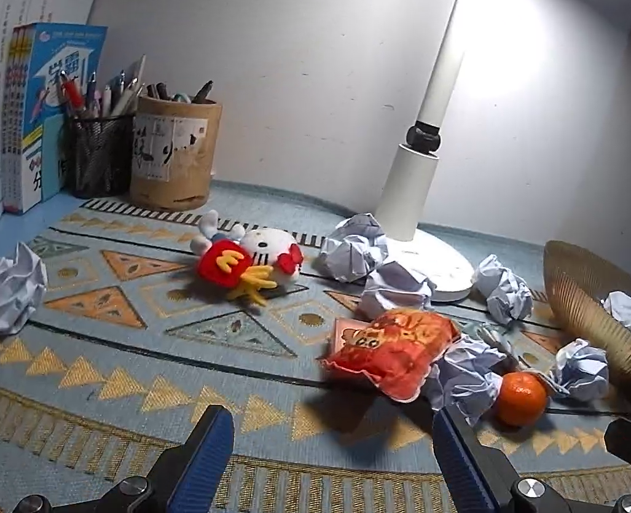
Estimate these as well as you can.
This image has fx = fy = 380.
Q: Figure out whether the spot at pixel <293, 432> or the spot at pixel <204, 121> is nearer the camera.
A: spot at pixel <293, 432>
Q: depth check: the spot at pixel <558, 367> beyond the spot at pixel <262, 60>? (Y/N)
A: N.
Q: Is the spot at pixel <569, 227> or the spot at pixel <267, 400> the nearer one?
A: spot at pixel <267, 400>
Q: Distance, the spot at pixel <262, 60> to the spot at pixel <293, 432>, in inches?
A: 15.7
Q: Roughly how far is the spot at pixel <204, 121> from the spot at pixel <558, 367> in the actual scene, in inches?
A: 15.7
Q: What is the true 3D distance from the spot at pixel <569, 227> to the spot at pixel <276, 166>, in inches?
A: 17.0
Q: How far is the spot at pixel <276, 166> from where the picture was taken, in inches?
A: 18.1
